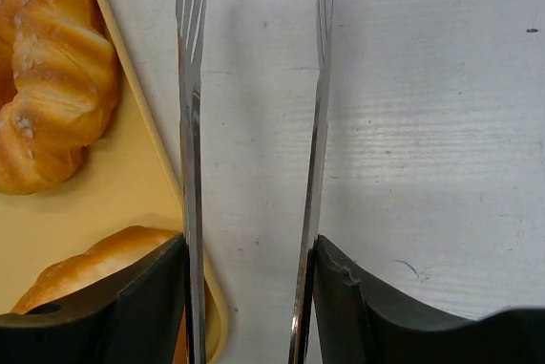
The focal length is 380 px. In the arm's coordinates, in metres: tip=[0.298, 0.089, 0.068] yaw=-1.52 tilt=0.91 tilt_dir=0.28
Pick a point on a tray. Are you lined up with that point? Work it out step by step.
Tray: at (14, 235)
Where the gripper would land, going straight down: (285, 232)
Gap right in the picture ≈ -0.189 m
Gap up in the picture ≈ -0.007 m
Picture right, in the arm's axes = (cos(yaw), sin(yaw)) = (cos(-1.52), sin(-1.52)) = (0.051, -0.999)
Picture up, in the arm's axes = (-sin(yaw), cos(yaw)) = (0.999, 0.051)
Move = gap right × picture right + gap up × picture up = -0.189 × (0.051, -0.999) + (-0.007) × (0.999, 0.051) = (-0.017, 0.188) m
Target = tip + move = (0.298, 0.089) + (-0.017, 0.188) = (0.281, 0.277) m
Length of the move = √((-0.017)² + 0.188²) = 0.189 m
Lined up (within 0.02 m)? 0.189 ≥ 0.02, so no
